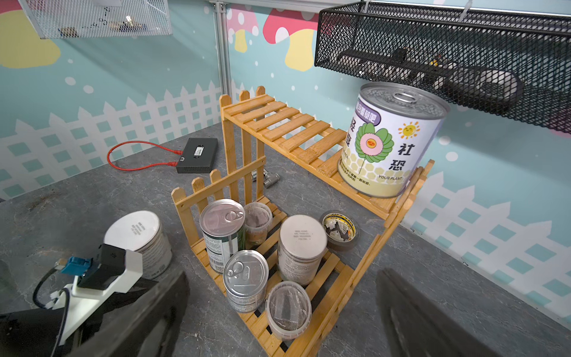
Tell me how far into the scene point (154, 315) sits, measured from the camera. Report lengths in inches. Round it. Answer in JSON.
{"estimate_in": 3}
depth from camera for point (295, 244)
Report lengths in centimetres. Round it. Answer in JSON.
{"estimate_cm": 34}
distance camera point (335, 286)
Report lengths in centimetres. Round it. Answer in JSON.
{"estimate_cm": 40}
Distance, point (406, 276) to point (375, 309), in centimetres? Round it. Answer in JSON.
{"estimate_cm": 12}
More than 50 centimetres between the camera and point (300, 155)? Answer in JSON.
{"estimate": false}
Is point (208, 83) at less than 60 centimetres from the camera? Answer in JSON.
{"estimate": false}
